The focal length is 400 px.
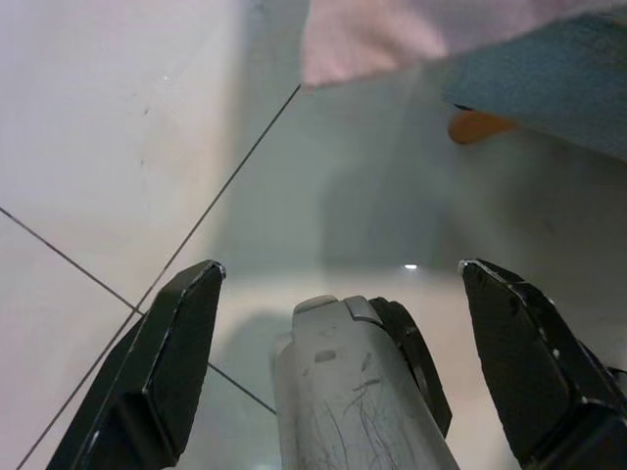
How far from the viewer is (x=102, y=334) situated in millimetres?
539

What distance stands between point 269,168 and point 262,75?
147 mm

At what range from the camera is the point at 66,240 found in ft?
1.857

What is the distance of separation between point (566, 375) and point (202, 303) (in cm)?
7.7

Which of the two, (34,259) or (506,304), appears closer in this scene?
(506,304)

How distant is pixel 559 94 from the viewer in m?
0.352

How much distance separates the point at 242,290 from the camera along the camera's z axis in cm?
54.3

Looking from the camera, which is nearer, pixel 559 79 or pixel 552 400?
pixel 552 400

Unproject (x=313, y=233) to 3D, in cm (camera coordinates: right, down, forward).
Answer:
(-0.4, 0.0, 55.5)

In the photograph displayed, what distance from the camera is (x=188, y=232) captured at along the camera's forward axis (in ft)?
1.843

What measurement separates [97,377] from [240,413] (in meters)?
0.483

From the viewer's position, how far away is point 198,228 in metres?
0.562

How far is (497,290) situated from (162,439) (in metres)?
0.079

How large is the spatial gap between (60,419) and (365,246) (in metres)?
0.471

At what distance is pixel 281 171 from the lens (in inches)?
22.58

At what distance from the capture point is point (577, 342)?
76mm

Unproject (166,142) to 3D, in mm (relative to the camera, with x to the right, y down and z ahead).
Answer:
(-222, -134, 587)

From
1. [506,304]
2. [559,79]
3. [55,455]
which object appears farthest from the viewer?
[559,79]

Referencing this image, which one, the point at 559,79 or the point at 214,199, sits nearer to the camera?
the point at 559,79

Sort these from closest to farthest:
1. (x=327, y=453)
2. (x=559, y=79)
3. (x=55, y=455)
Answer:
(x=55, y=455)
(x=327, y=453)
(x=559, y=79)

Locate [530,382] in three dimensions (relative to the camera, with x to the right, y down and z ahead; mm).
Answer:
(43, 30, 79)

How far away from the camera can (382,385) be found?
153mm

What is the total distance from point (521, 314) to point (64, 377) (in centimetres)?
61.5
